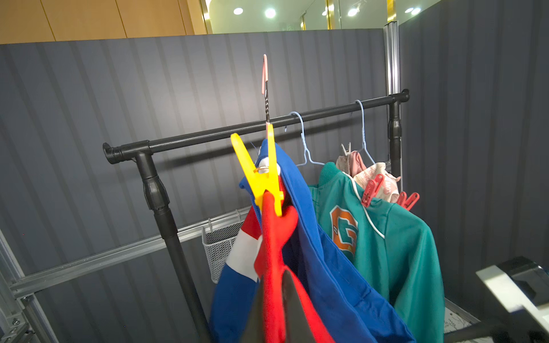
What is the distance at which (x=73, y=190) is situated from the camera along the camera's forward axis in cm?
45.8

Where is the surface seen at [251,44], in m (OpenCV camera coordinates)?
(-0.065, -0.338, 0.546)

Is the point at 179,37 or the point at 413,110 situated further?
the point at 413,110

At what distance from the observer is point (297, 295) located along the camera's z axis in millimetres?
76

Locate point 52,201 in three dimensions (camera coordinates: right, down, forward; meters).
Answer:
(-0.518, 0.065, 0.447)

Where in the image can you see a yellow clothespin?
(261, 178)

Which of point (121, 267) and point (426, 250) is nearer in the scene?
point (426, 250)

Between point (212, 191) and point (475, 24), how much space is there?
0.83 meters

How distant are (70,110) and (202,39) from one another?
34.1cm

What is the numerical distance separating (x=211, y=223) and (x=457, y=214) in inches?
31.80

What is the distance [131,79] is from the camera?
0.46m

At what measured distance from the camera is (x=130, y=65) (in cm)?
45.8

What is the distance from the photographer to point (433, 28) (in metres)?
0.59

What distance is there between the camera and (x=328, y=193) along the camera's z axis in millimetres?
361

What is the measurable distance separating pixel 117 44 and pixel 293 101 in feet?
1.52

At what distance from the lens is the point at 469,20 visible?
0.52 meters

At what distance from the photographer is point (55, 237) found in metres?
0.46

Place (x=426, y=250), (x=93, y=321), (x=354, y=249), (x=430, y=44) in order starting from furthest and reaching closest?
(x=430, y=44) → (x=93, y=321) → (x=354, y=249) → (x=426, y=250)
